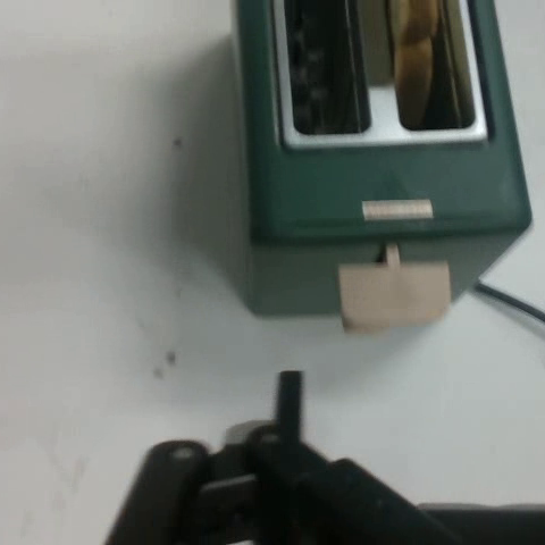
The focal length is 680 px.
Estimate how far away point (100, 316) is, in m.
0.42
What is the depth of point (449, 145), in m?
0.31
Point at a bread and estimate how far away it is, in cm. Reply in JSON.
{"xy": [419, 57], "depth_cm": 30.7}
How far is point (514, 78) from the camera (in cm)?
49.2
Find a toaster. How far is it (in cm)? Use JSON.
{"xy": [386, 194], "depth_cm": 29.8}
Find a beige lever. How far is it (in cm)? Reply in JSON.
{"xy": [393, 295], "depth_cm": 29.5}
